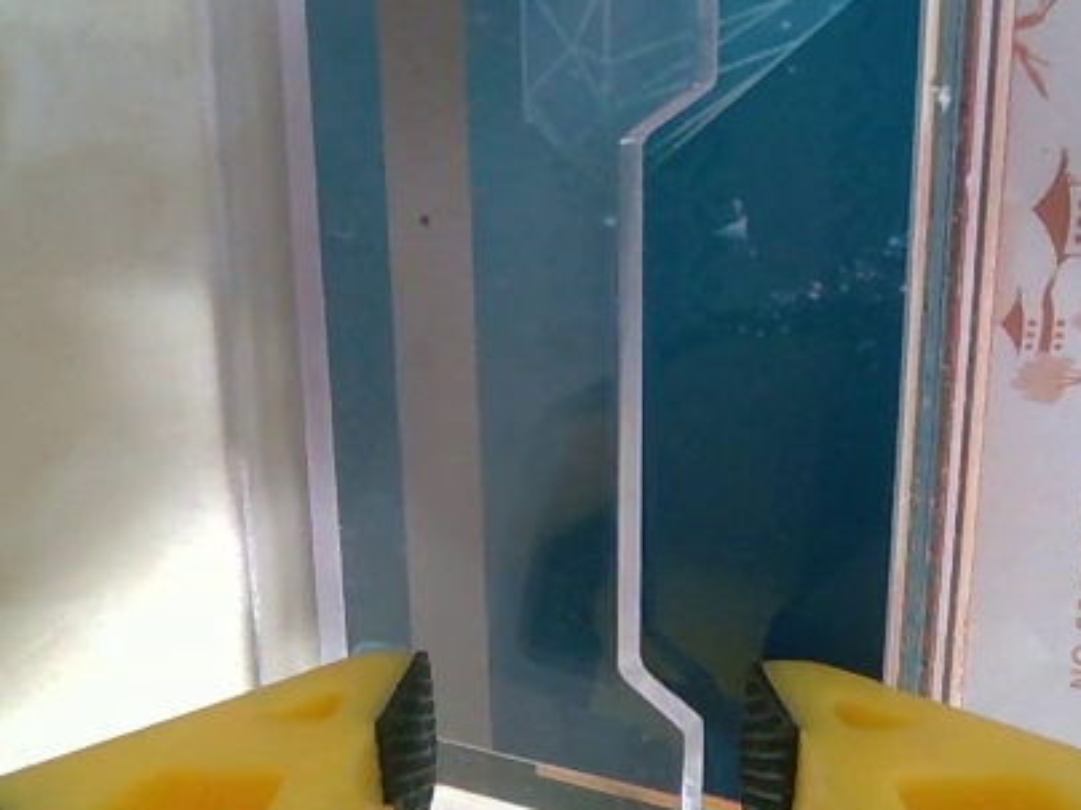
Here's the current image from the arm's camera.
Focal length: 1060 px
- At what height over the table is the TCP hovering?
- approximately 3.9 cm
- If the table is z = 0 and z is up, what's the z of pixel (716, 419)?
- approximately 4.6 cm
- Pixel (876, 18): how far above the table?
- approximately 5.7 cm
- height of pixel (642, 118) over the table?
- approximately 4.0 cm
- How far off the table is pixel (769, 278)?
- approximately 5.0 cm
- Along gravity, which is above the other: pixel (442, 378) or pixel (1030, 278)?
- pixel (1030, 278)
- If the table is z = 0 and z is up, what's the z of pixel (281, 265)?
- approximately 0.0 cm
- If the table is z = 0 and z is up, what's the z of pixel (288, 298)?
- approximately 0.0 cm
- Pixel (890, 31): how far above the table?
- approximately 5.8 cm
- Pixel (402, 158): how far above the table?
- approximately 1.7 cm
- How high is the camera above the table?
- approximately 9.8 cm
